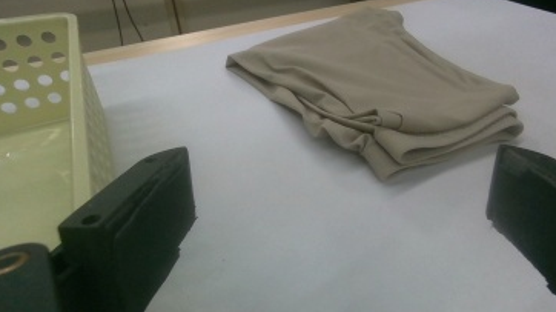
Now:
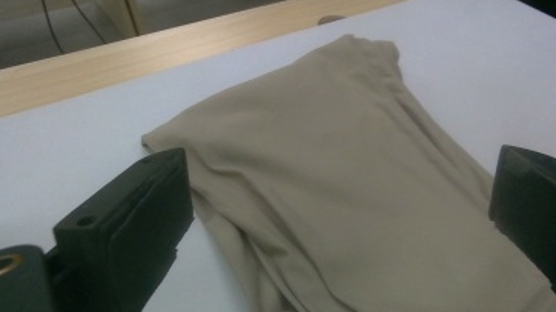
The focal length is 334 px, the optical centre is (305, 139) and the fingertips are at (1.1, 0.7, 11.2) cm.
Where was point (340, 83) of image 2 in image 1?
[359, 31]
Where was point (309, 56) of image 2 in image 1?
[337, 19]
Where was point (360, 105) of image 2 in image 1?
[374, 41]
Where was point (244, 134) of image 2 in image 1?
[295, 51]
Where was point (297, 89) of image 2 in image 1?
[329, 33]
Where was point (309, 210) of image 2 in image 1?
[339, 83]
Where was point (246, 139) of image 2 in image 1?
[296, 53]
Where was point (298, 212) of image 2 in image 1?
[331, 83]
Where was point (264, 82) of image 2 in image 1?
[307, 29]
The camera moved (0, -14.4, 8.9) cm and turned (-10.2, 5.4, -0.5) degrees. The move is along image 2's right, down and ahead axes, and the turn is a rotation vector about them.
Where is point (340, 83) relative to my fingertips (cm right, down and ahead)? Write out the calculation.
In image 1: (359, 31)
Lens distortion: small
Without the rotation = (359, 31) rotated by (10.2, -5.4, 0.5) degrees = (331, -37)
Shift in y = -37 - 83 = -120 px
Pixels from centre = -37 - 139 = -176 px
Depth = (focal length * move down - pixels from centre * move ahead) / shift = (334 * (-14.4) - (-176) * 8.9) / (-120) = (-4809.6 - (-1566.4)) / (-120) = -3243.2 / (-120) = 27.0 cm
Right of the camera = (x - centre x) * depth / focal length = (340 - 305) * 27.0 / 334 = 2.8 cm
Down from the camera = (y - centre y) * depth / focal length = (83 - 139) * 27.0 / 334 = -4.5 cm
Offset = (right, down, depth) - fingertips = (2.8, -4.5, 27.0) - (1.1, 0.7, 11.2) = (1.7, -5.2, 15.8) cm
Between the fingers? no
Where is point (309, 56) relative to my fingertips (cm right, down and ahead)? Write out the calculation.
In image 1: (337, 19)
Lens distortion: small
Without the rotation = (337, 19) rotated by (10.2, -5.4, 0.5) degrees = (308, -53)
Shift in y = -53 - 56 = -109 px
Pixels from centre = -53 - 139 = -192 px
Depth = (focal length * move down - pixels from centre * move ahead) / shift = (334 * (-14.4) - (-192) * 8.9) / (-109) = (-4809.6 - (-1708.8)) / (-109) = -3100.8 / (-109) = 28.4 cm
Right of the camera = (x - centre x) * depth / focal length = (309 - 305) * 28.4 / 334 = 0.3 cm
Down from the camera = (y - centre y) * depth / focal length = (56 - 139) * 28.4 / 334 = -7.1 cm
Offset = (right, down, depth) - fingertips = (0.3, -7.1, 28.4) - (1.1, 0.7, 11.2) = (-0.8, -7.8, 17.2) cm
Between the fingers? no
